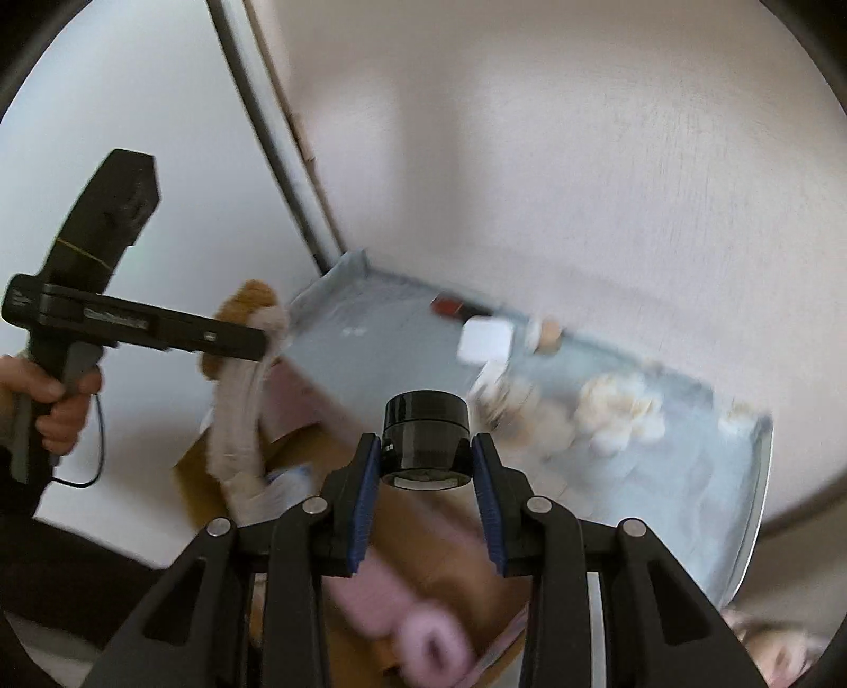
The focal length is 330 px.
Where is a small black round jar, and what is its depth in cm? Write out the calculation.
Location: (426, 424)
Edge pixels: (381, 440), (470, 440)
Apparent span = 470 - 381 = 89 px
Physical span ~ 3.2 cm
Depth = focal length * physical span / apparent span = 330 * 3.2 / 89 = 11.9 cm
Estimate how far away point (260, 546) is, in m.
0.06
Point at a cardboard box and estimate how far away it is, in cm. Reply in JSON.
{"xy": [408, 524], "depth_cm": 26.5}
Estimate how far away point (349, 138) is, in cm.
33.4
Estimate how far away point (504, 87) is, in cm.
18.8
